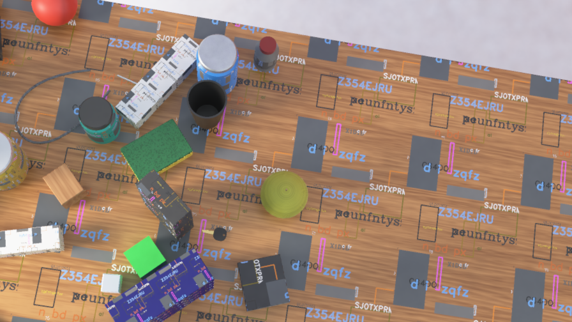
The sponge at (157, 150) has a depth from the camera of 1.4 m.
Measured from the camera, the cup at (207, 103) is 1.5 m away.
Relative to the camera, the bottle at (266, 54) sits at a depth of 1.5 m.
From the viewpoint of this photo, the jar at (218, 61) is 1.4 m away.
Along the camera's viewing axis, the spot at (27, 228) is 1.4 m out.
